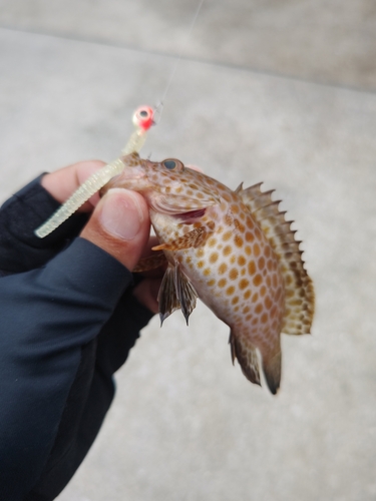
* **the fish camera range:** 21.8 centimetres.
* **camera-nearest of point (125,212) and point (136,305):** Point (125,212).
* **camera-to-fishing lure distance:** 21.5 centimetres.
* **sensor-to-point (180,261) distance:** 21.7 centimetres.
